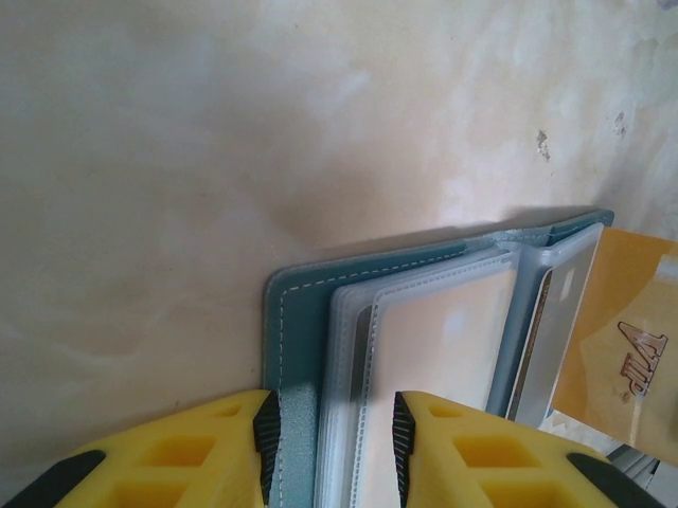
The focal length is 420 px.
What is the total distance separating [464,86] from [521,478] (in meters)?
0.08

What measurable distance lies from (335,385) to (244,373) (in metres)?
0.02

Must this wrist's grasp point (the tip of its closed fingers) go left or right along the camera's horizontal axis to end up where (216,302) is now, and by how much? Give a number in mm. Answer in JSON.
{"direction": "left", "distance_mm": 22}

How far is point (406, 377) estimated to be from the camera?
10.2 cm

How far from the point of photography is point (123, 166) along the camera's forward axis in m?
0.06

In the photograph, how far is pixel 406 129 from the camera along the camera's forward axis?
9.2 centimetres

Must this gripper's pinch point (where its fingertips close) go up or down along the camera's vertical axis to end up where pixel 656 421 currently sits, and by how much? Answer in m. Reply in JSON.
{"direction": "down", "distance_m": 0.025}

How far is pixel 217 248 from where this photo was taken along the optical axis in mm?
75

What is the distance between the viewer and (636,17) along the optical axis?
0.444 feet

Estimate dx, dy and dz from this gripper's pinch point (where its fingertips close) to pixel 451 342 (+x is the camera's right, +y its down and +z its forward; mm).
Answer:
(31, -12, 17)

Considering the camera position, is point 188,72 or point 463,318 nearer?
point 188,72

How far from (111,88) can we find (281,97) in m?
0.03

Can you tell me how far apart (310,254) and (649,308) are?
133 millimetres

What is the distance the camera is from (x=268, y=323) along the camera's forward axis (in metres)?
0.09

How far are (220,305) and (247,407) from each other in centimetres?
2.0

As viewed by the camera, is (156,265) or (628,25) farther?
(628,25)

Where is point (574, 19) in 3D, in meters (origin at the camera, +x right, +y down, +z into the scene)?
(0.068, -0.067, 0.116)

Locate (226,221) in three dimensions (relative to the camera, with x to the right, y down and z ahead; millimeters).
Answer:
(-19, -6, 74)

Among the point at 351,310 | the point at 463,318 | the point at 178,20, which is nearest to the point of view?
the point at 178,20

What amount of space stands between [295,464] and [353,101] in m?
0.08

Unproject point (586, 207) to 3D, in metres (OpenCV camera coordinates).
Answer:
(0.099, -0.019, 0.161)

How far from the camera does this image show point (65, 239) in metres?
0.06

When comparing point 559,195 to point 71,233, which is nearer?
point 71,233

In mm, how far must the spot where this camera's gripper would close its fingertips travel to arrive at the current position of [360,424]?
8

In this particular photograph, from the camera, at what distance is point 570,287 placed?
0.14 metres

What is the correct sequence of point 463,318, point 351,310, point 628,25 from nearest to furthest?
1. point 351,310
2. point 463,318
3. point 628,25

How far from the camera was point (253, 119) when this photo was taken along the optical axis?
71mm
